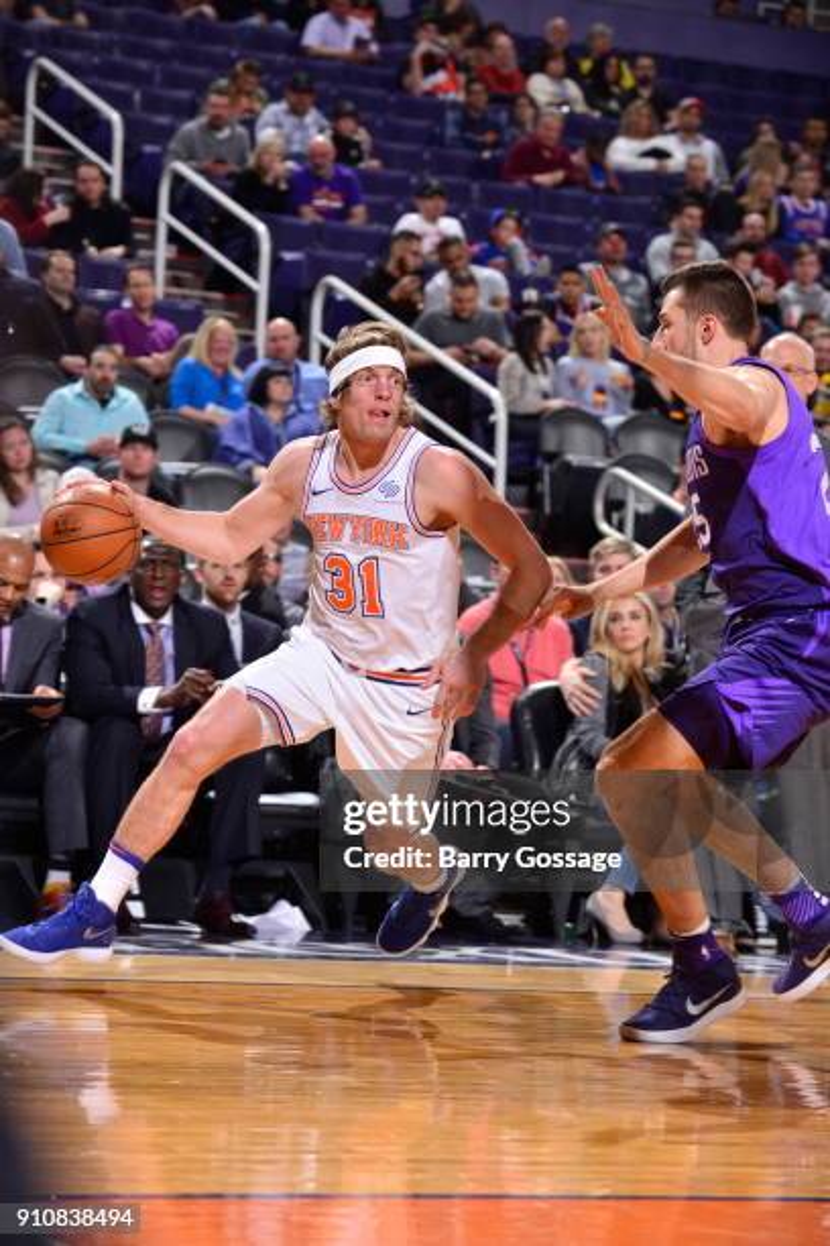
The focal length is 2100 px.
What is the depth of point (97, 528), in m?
5.910
